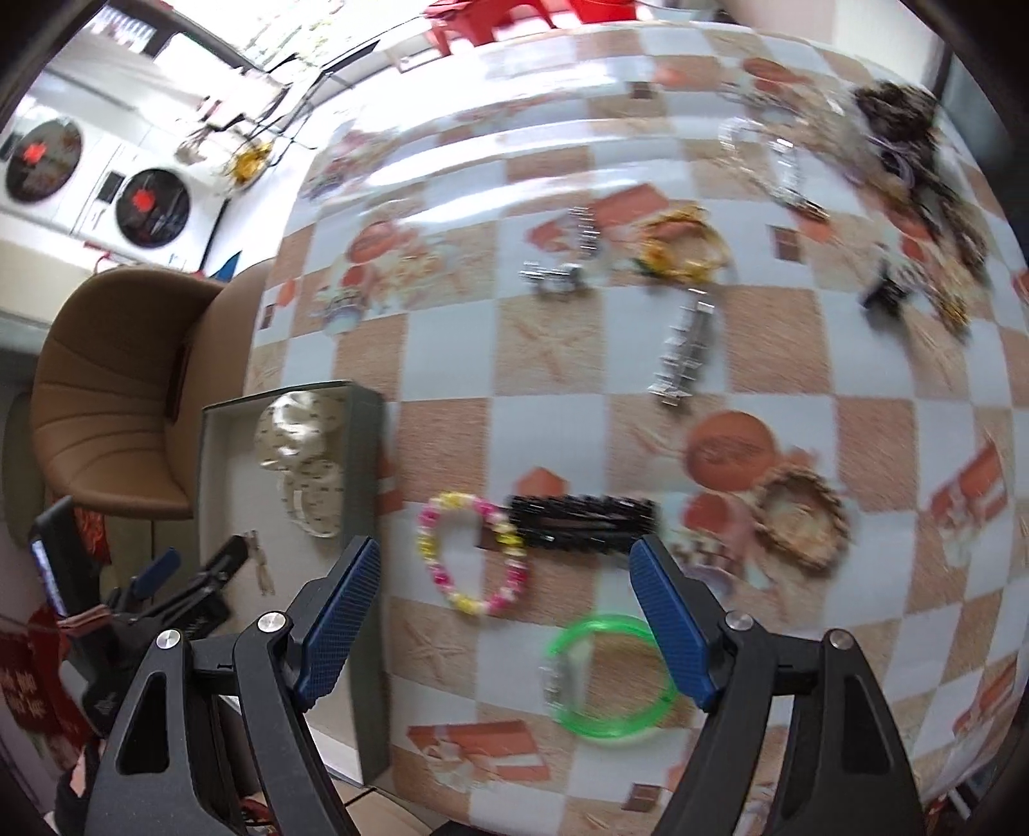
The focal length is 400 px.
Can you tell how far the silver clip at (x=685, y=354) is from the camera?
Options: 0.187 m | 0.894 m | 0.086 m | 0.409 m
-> 0.187 m
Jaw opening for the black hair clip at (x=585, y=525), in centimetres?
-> 2.9 cm
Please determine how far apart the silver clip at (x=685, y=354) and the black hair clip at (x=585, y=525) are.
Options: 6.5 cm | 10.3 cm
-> 10.3 cm
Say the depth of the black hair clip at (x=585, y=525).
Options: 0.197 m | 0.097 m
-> 0.197 m
